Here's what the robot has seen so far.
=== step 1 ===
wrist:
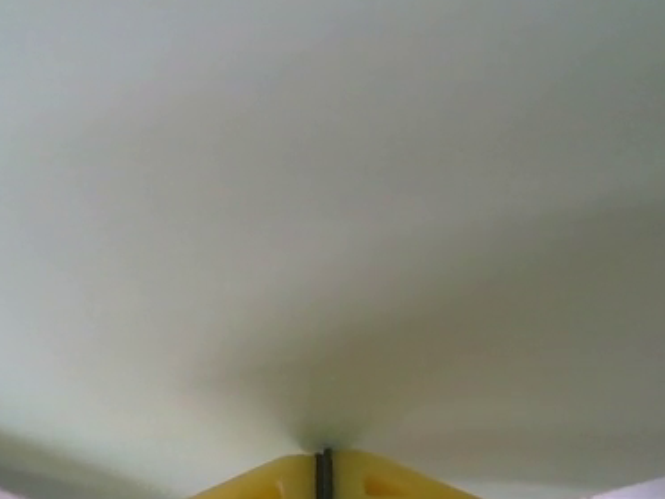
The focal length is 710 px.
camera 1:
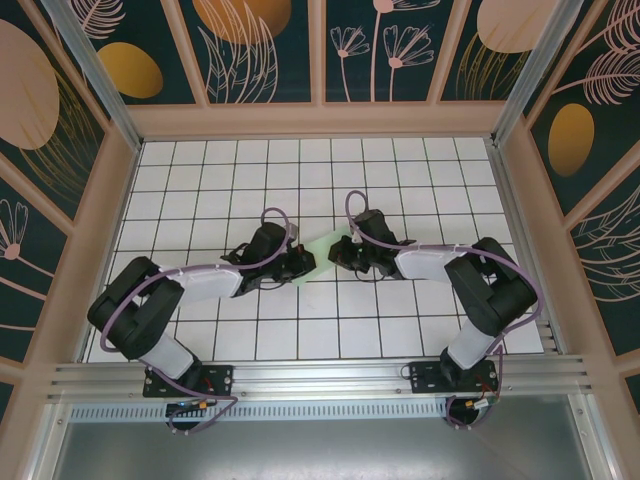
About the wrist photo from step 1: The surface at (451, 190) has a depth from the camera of 5 in.
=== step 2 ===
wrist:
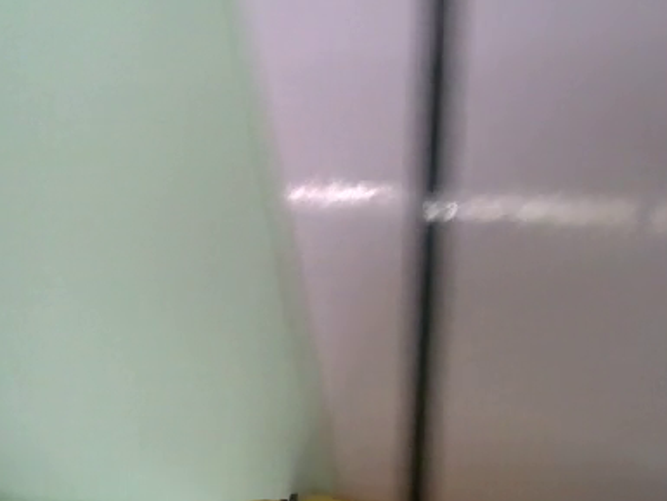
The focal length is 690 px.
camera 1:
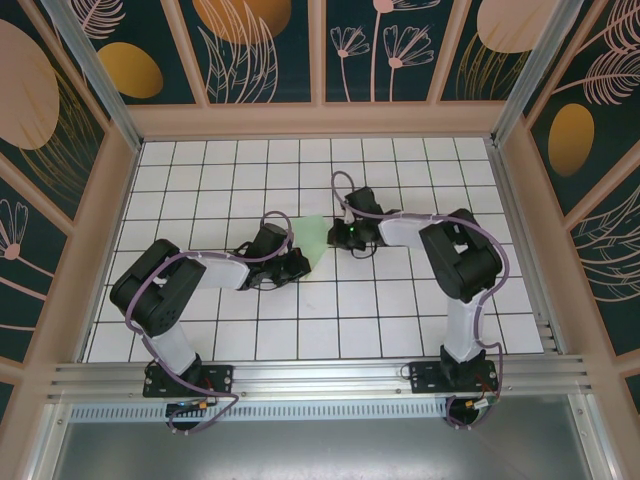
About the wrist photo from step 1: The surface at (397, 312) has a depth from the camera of 5 in.
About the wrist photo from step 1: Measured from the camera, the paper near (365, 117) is 5 in away.
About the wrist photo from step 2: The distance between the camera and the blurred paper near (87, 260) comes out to 4 in.
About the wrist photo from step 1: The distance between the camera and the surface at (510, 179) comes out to 4 in.
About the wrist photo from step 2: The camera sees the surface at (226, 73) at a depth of 4 in.
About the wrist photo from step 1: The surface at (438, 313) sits 5 in from the camera.
